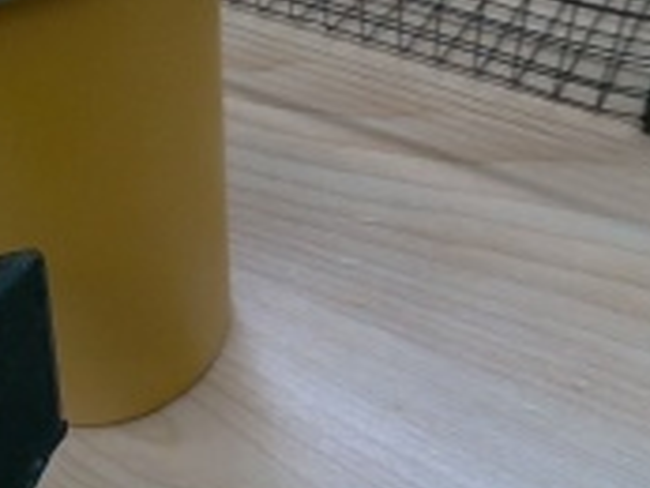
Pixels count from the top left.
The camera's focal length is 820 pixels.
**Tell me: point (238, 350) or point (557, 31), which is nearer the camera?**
point (238, 350)

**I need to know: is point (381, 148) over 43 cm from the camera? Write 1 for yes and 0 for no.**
0

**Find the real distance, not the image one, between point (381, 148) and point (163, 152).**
12 cm

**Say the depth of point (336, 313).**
20 cm

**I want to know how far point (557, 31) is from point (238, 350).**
16 cm

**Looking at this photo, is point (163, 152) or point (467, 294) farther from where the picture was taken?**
point (467, 294)

